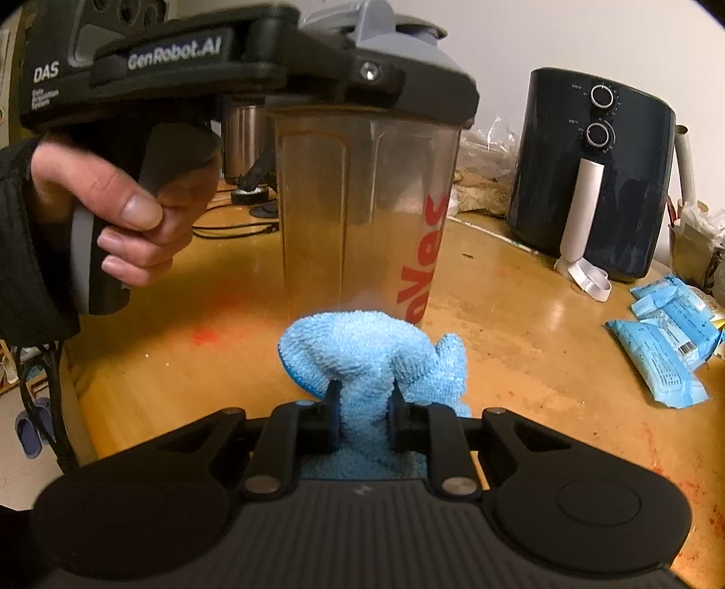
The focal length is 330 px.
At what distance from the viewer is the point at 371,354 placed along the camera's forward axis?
11.8cm

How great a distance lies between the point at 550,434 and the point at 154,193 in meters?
0.17

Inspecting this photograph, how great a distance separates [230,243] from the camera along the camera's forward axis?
402 millimetres

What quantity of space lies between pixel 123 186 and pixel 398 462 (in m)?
0.16

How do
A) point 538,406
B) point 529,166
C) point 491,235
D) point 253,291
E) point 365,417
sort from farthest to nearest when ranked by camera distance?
1. point 491,235
2. point 529,166
3. point 253,291
4. point 538,406
5. point 365,417

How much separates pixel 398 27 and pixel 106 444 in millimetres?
261

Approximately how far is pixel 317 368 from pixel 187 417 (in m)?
0.11

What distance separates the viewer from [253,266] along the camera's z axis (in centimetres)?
34.7

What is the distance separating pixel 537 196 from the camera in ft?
1.41

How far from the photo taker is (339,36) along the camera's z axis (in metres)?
0.07

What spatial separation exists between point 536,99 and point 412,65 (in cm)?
45.6

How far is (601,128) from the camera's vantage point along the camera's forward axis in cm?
31.1

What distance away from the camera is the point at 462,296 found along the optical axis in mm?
320

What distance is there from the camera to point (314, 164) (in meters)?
0.12

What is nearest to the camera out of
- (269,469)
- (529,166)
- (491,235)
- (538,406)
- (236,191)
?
(269,469)

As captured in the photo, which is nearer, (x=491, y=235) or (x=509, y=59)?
(x=491, y=235)

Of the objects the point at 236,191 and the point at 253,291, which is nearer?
the point at 253,291

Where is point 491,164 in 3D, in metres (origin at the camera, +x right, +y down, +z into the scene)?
(0.306, -0.329, 0.694)

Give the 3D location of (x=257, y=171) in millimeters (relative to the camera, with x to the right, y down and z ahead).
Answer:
(-162, -212, 483)

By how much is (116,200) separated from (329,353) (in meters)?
0.11

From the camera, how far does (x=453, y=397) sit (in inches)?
5.05

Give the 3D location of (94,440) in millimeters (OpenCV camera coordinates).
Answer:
(-158, 80, 142)
